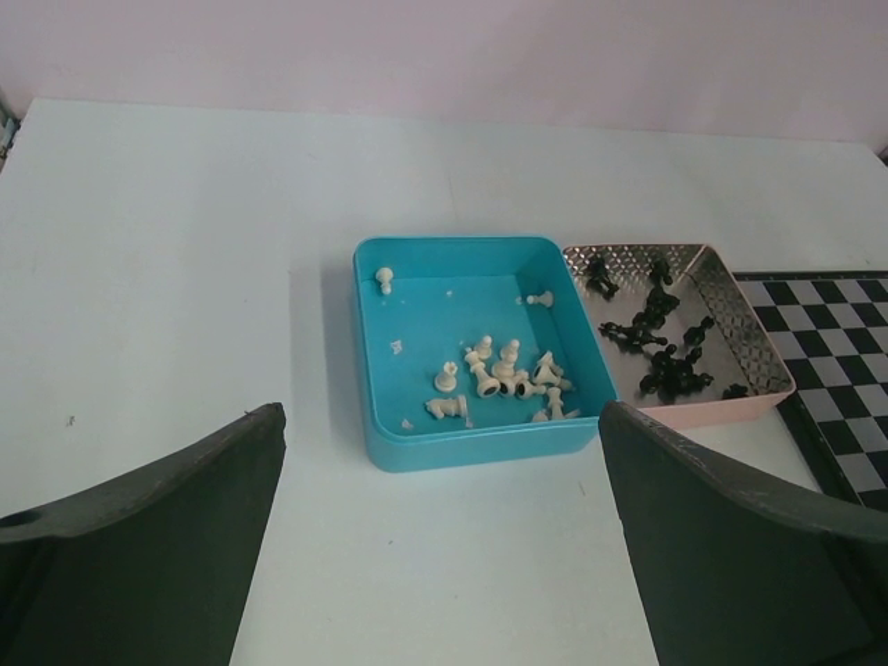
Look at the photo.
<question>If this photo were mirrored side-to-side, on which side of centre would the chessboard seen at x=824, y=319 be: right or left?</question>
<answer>left</answer>
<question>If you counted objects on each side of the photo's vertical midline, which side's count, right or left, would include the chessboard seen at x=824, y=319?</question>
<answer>right</answer>
